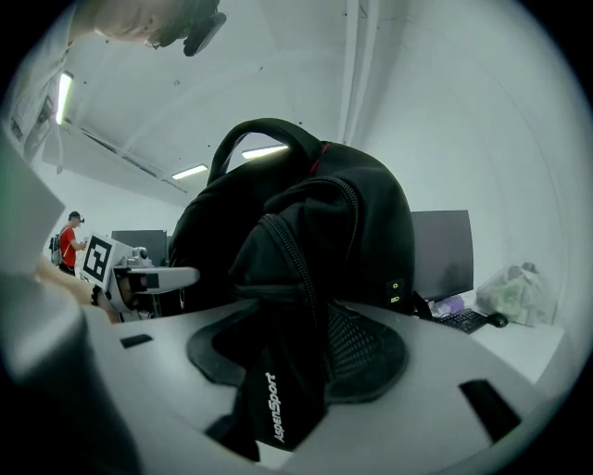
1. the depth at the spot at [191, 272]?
Depth: 6.3in.
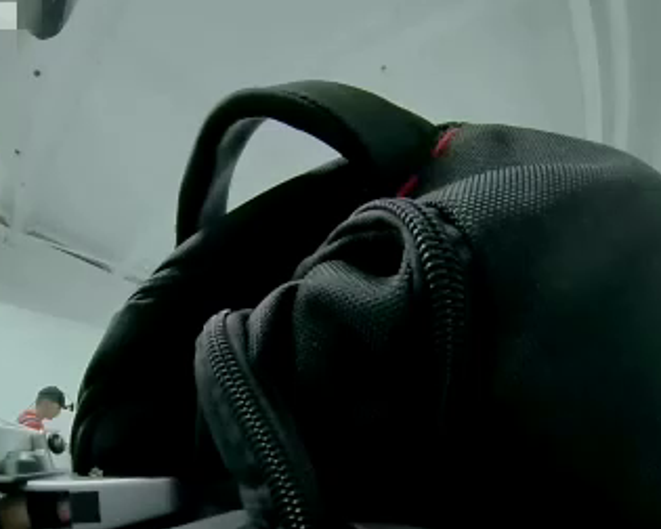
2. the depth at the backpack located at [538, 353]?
Depth: 3.7in.
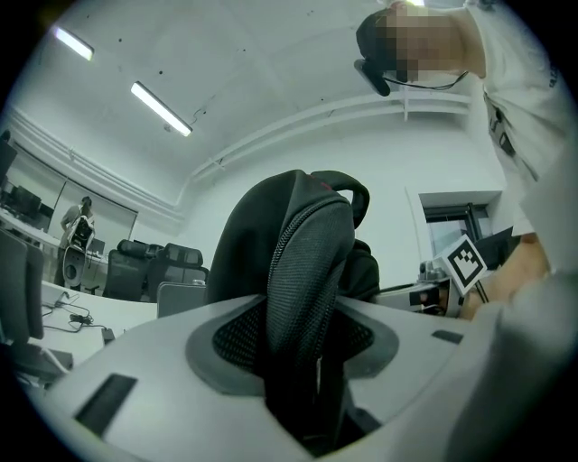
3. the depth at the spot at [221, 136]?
Depth: 76.9in.
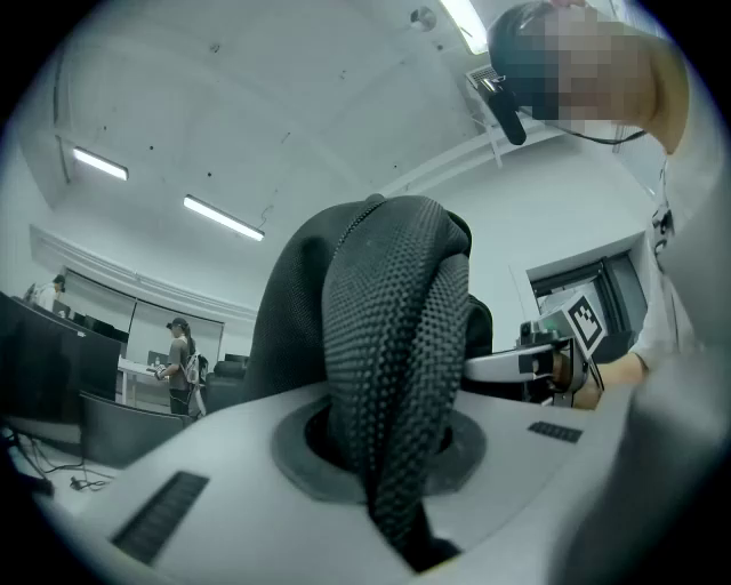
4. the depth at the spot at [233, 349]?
Depth: 98.1in.
